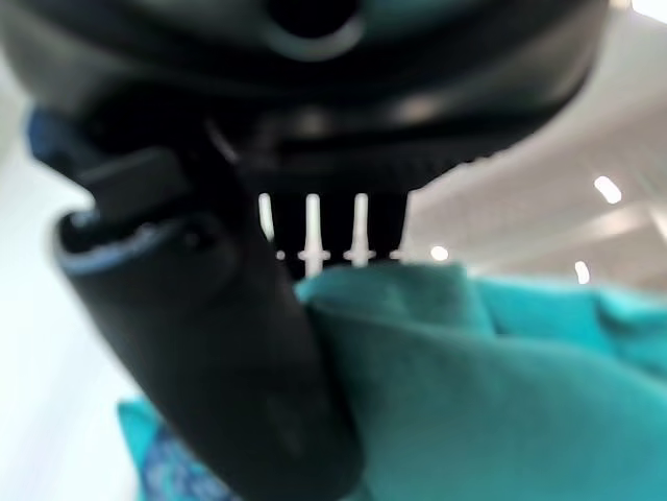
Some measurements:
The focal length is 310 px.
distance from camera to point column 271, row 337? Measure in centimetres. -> 6.3 centimetres
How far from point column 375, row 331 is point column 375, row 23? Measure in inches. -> 2.4 inches
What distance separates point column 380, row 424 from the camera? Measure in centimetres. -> 7.4 centimetres
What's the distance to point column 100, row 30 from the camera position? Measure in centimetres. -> 4.1 centimetres
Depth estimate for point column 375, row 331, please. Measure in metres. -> 0.079 metres
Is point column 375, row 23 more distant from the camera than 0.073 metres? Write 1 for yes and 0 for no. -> 0
